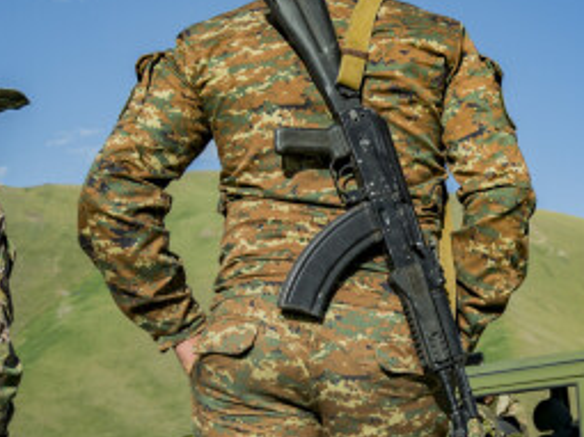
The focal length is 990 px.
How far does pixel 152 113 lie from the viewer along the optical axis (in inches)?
99.1

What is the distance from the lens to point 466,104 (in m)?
2.47

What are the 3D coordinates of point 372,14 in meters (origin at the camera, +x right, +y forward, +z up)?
(0.20, 2.42, 0.50)

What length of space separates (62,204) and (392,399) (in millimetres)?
32992

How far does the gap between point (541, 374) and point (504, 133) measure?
2.65 meters

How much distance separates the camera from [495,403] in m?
4.97

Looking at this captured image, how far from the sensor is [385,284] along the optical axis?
2289 mm

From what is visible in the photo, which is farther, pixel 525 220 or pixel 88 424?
pixel 88 424

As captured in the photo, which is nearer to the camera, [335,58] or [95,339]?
[335,58]

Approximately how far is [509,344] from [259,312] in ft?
71.0

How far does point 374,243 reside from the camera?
2.28 meters

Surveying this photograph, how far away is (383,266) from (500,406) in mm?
2908

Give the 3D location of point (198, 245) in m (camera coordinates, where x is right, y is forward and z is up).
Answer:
(-2.64, 29.10, -0.80)

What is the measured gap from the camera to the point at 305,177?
2.36m

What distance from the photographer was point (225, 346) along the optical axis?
220cm

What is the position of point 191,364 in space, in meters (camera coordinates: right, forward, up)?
(-0.23, 2.34, -0.34)

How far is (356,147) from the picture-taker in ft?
7.60

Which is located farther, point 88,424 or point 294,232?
point 88,424

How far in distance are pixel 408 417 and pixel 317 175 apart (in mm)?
609

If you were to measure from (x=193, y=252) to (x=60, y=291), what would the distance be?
3869 millimetres

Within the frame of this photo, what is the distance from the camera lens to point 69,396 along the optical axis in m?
24.6
